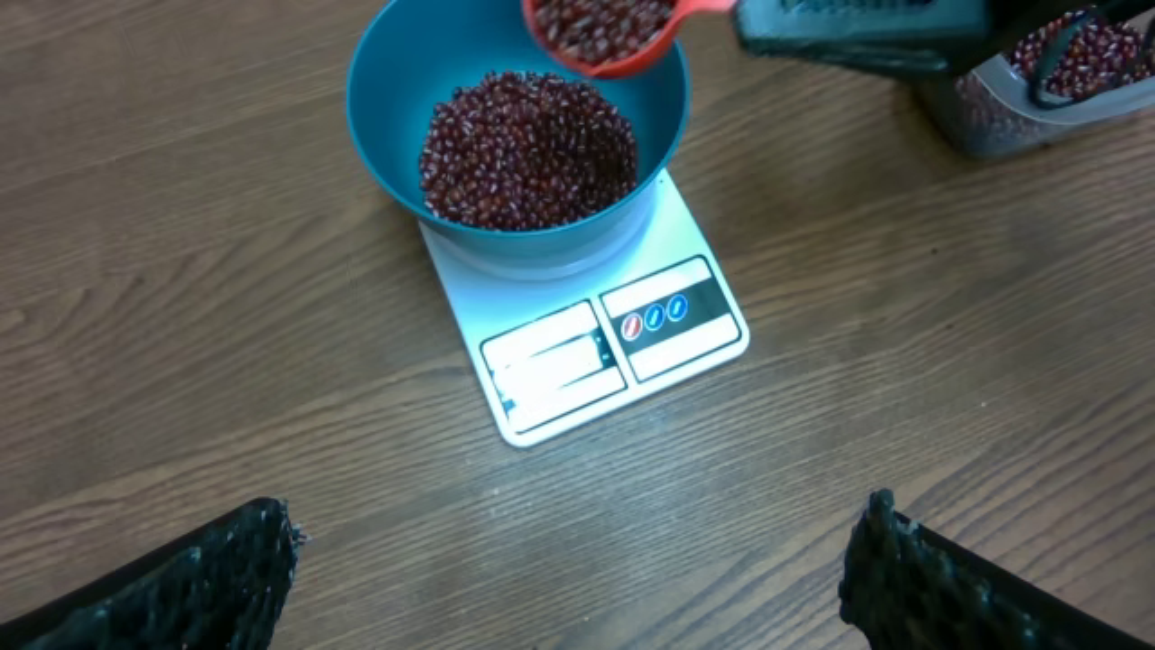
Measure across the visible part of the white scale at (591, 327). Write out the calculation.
True span: about 15.1 cm
Edge pixels: (465, 341), (705, 242)
Apparent span = sqrt((705 - 465)^2 + (341 - 242)^2) = 260 px
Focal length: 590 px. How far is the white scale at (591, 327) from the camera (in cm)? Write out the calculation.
Distance = focal length * true span / apparent span = 590 * 15.1 / 260 = 34.3 cm
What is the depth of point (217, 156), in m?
0.39
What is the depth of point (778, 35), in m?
0.21
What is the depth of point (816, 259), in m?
0.37
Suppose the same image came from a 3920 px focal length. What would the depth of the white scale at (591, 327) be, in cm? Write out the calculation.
Distance = focal length * true span / apparent span = 3920 * 15.1 / 260 = 227.7 cm
